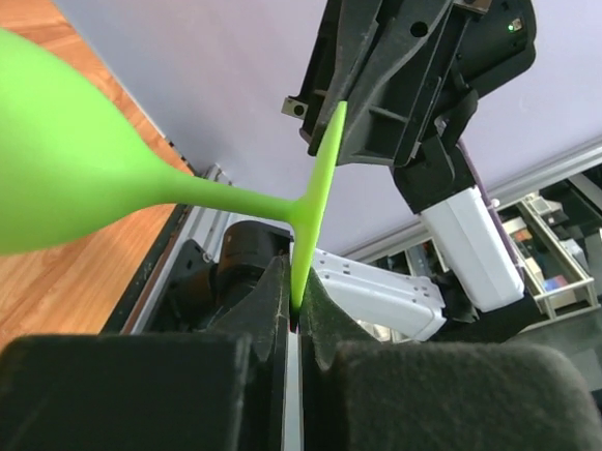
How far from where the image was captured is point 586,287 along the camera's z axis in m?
3.745

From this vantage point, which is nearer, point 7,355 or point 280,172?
point 7,355

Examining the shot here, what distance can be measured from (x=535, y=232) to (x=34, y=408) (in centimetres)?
522.6

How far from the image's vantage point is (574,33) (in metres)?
0.537

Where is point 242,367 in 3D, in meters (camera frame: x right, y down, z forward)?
(-0.005, 0.013, 0.037)

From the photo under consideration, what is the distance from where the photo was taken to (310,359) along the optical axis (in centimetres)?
4.1

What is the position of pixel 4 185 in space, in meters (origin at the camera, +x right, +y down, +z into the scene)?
(-0.079, -0.011, 0.105)

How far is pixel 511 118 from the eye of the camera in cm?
61.2

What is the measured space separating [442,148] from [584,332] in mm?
4384

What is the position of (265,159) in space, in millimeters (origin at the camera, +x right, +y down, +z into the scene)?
(-62, -116, 712)

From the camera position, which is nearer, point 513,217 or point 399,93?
point 399,93

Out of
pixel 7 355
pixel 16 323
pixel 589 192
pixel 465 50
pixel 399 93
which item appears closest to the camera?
pixel 7 355

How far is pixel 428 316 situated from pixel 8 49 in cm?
42.2

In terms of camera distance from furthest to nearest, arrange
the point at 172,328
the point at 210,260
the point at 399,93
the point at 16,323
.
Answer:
the point at 210,260, the point at 172,328, the point at 16,323, the point at 399,93

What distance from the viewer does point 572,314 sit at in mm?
3910

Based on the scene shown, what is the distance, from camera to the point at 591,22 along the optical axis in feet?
1.732

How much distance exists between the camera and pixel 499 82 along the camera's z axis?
286mm

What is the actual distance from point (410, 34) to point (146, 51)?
54.9cm

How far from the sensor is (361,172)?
2.315ft

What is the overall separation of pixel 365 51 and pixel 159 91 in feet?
1.823

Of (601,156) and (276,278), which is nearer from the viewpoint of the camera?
(276,278)

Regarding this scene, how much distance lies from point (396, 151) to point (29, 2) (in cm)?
50.4

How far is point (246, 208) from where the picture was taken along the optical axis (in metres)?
0.128
